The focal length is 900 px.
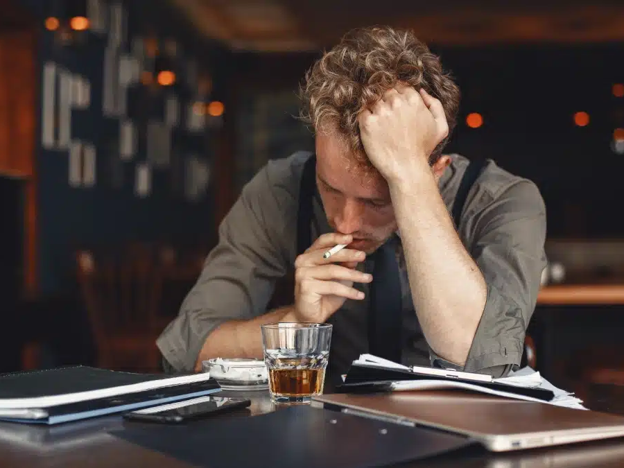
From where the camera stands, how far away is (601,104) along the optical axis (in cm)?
898

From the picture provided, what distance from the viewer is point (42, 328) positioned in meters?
4.50

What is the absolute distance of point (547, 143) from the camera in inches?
372

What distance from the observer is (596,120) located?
906 centimetres

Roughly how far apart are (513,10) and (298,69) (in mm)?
2250

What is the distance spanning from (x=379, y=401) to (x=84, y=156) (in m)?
4.84

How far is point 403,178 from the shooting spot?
1382mm

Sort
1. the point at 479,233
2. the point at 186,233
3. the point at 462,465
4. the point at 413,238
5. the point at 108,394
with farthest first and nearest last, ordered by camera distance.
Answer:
the point at 186,233
the point at 479,233
the point at 413,238
the point at 108,394
the point at 462,465

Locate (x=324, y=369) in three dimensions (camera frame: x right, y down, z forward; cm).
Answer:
(2, 17, 116)

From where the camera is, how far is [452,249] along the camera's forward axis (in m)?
1.36

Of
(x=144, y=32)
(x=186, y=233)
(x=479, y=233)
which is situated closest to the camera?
(x=479, y=233)

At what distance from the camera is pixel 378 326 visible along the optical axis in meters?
1.61

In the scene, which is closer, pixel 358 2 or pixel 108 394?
pixel 108 394

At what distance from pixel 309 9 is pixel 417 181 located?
259 inches

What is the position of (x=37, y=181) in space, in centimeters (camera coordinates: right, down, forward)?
(-150, -29, 492)

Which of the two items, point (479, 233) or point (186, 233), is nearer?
point (479, 233)

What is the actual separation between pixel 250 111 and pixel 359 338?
8118 mm

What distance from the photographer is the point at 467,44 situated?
911cm

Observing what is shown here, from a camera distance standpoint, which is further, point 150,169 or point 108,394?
point 150,169

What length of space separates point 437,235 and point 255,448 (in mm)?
631

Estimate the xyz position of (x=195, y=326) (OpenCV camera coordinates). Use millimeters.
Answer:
(-208, 166, 1610)

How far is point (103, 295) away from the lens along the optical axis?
14.7 feet

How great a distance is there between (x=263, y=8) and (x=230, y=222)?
6.19 m
